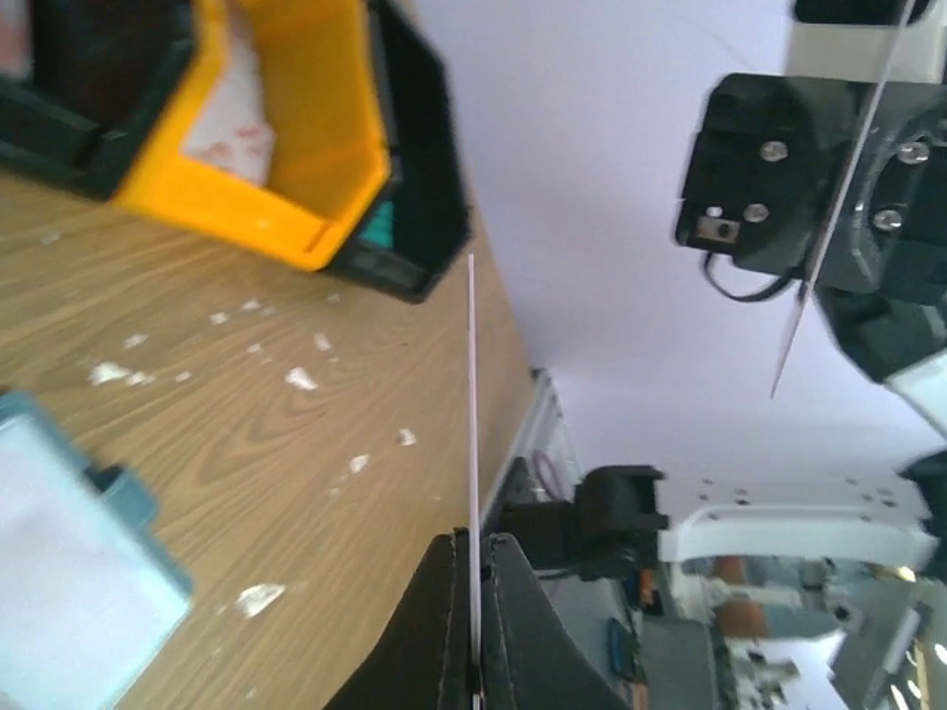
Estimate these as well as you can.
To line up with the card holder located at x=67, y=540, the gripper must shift left.
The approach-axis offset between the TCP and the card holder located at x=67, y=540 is 0.07 m.
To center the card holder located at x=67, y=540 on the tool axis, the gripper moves 0.13 m left and 0.06 m down.
